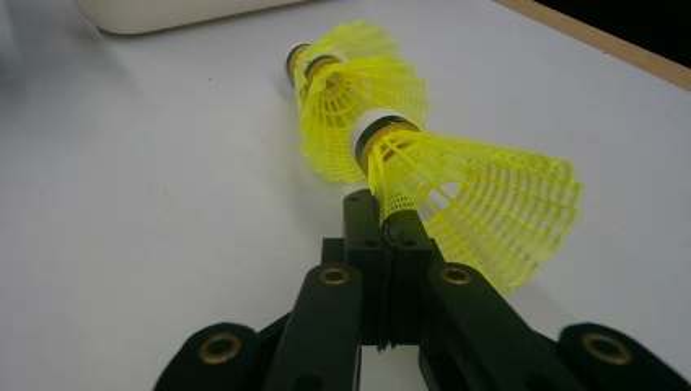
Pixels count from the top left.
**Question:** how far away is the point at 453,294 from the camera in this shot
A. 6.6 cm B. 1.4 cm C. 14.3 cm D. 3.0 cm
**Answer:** A.

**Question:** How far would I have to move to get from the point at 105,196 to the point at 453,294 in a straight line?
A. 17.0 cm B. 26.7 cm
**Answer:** A.

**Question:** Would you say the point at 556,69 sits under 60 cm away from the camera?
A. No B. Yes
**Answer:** B.

